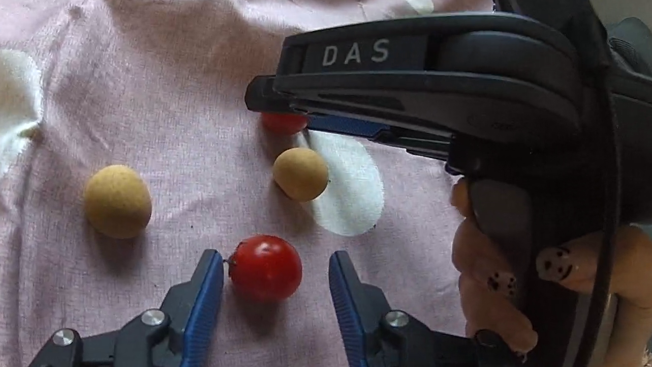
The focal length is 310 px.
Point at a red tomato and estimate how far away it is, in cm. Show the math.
Position in the image: (265, 268)
Opposite edges: (229, 268), (302, 268)
Apparent size = 302 - 229 = 73 px
Physical size ≈ 2.8 cm
Distance from the camera = focal length * physical size / apparent size = 310 * 2.8 / 73 = 11.9 cm
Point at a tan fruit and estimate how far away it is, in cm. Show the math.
Position in the image: (300, 174)
Opposite edges: (281, 153), (322, 193)
Apparent size = sqrt((322 - 281)^2 + (193 - 153)^2) = 57 px
Physical size ≈ 2.8 cm
Distance from the camera = focal length * physical size / apparent size = 310 * 2.8 / 57 = 15.2 cm
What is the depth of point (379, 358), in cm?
6.8
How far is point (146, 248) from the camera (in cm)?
11.5
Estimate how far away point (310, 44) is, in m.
0.08
